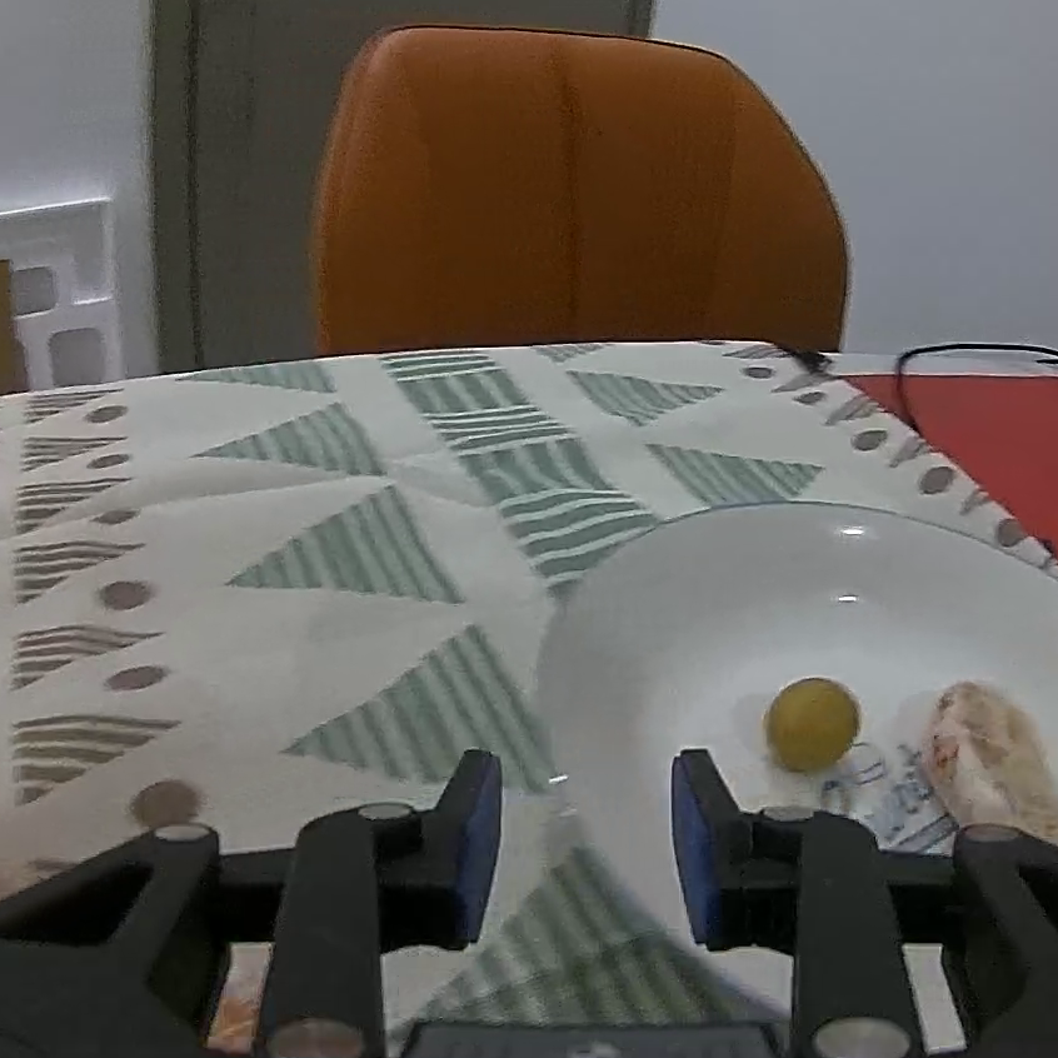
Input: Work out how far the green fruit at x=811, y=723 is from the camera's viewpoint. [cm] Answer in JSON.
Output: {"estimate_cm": 25.3}
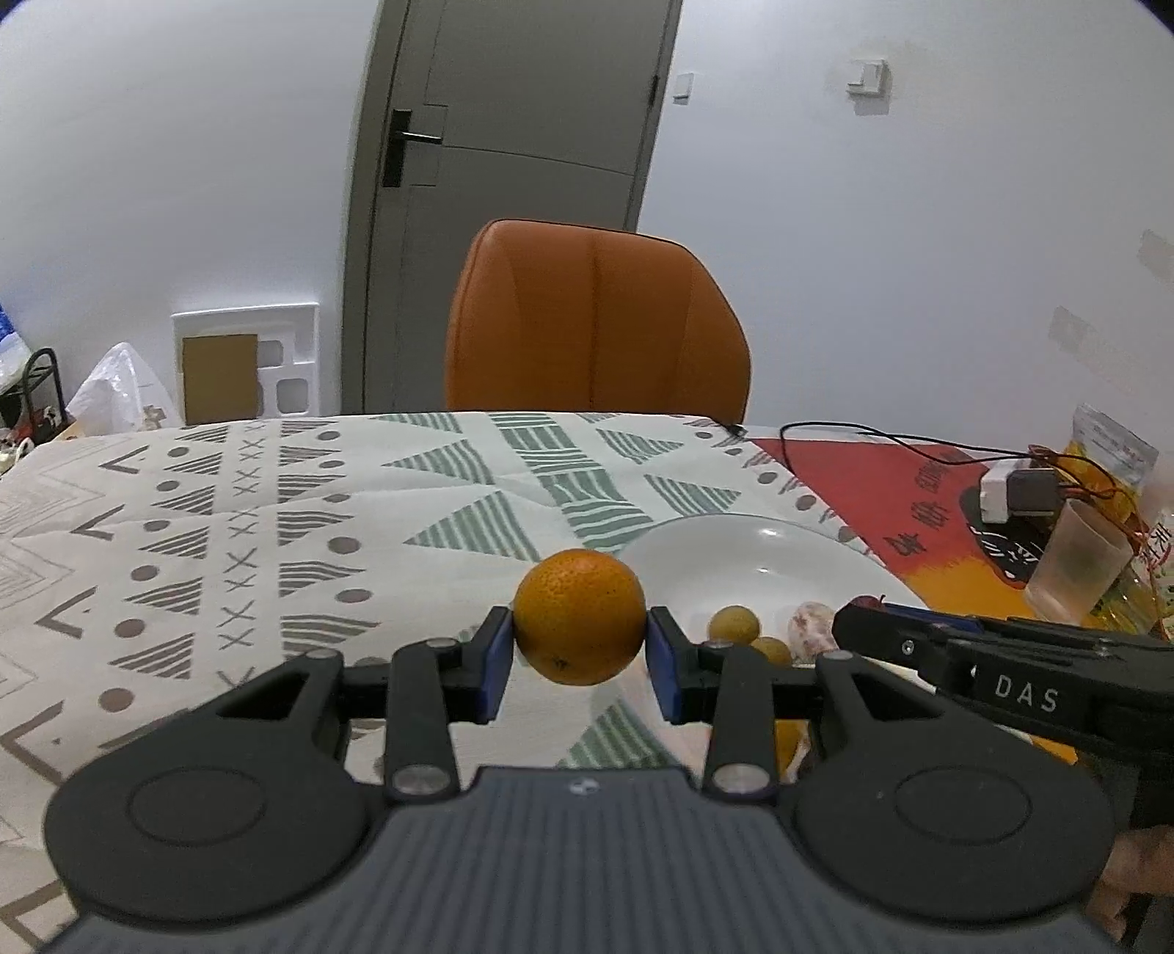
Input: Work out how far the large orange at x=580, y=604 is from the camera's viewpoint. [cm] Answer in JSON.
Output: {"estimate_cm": 14.0}
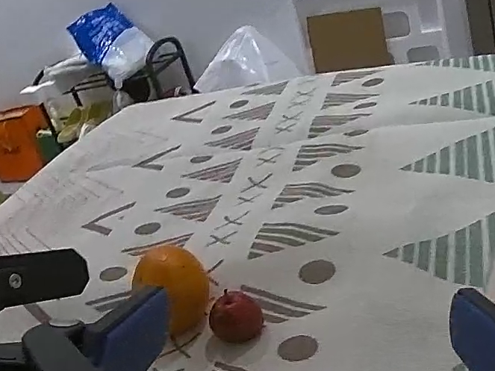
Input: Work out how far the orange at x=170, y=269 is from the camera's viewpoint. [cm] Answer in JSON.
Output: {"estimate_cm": 26.4}
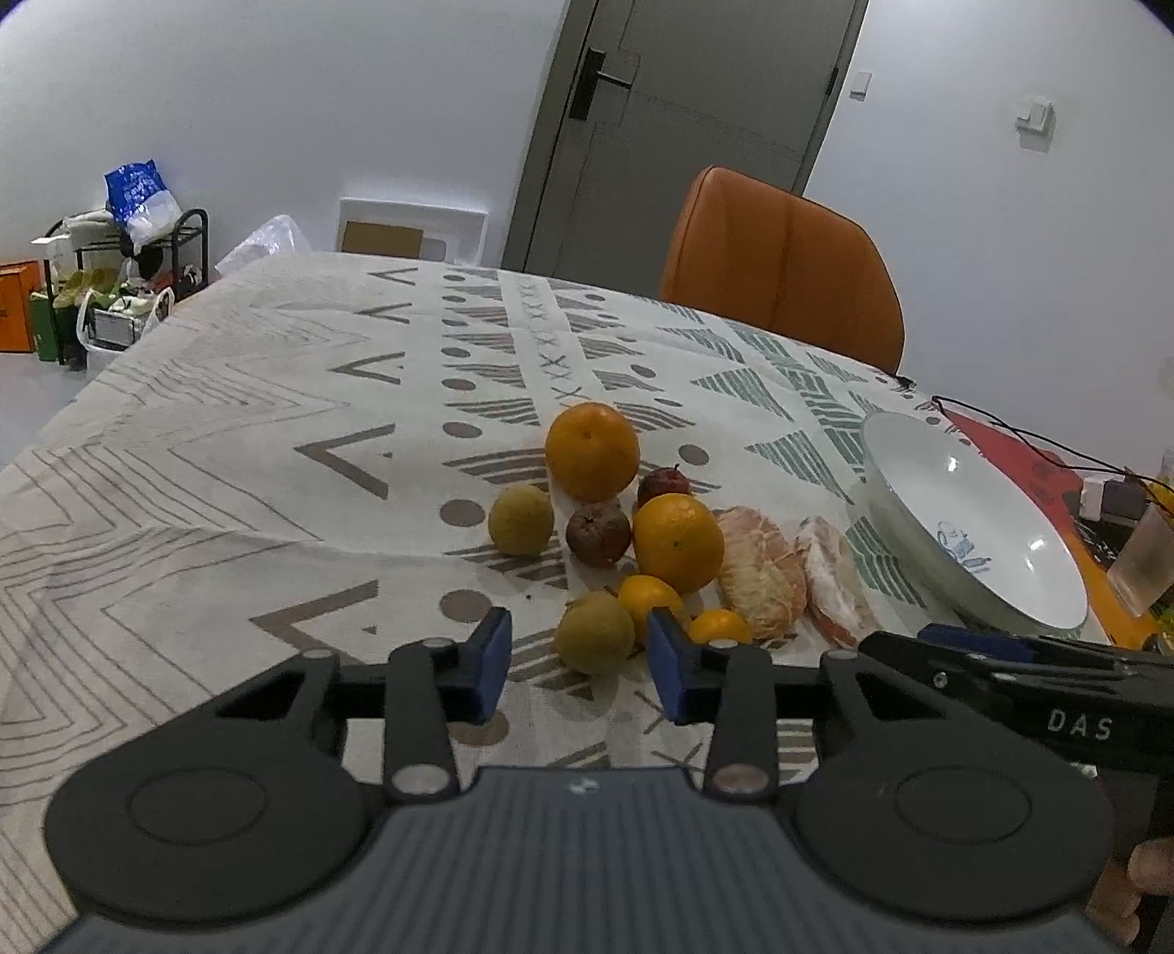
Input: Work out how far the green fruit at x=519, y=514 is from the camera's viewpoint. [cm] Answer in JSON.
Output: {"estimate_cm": 20.2}
